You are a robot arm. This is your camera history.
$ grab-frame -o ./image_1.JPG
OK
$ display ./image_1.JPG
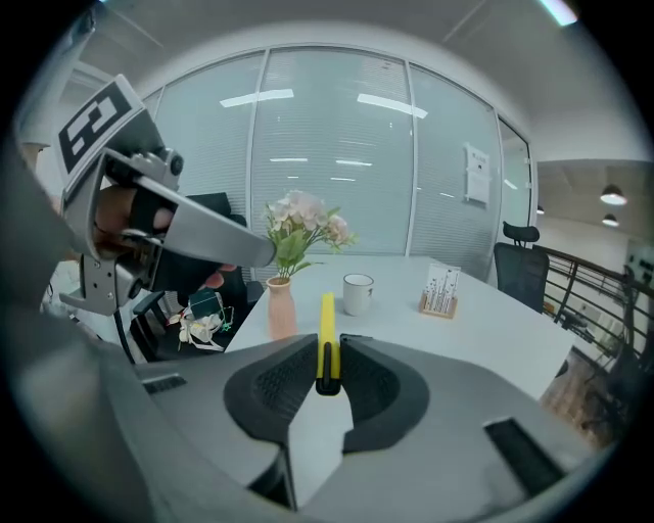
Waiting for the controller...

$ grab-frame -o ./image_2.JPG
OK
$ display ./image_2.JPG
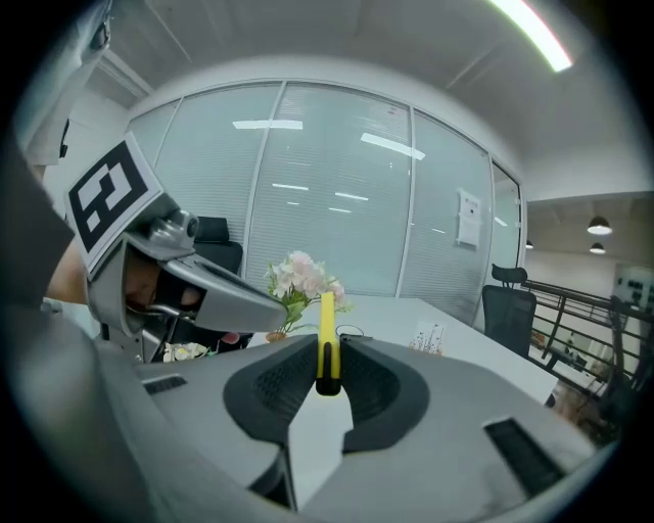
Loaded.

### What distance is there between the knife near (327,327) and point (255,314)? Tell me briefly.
That's roughly 2.3 in.

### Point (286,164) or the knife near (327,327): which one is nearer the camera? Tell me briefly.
Closer: the knife near (327,327)

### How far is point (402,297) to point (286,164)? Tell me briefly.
roughly 50.5 in

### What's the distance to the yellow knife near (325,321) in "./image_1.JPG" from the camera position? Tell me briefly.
About 5.1 in.

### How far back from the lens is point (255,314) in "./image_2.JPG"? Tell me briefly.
Depth: 4.3 in.

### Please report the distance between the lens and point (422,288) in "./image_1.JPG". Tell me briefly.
Maybe 21.7 in.

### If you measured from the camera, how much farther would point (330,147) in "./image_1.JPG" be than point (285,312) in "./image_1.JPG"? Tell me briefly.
Approximately 22.9 in.

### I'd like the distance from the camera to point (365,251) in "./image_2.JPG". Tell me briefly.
Around 41.0 in.

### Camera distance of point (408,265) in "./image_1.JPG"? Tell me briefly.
I'd estimate 33.8 in.

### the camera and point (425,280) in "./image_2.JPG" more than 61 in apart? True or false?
False.

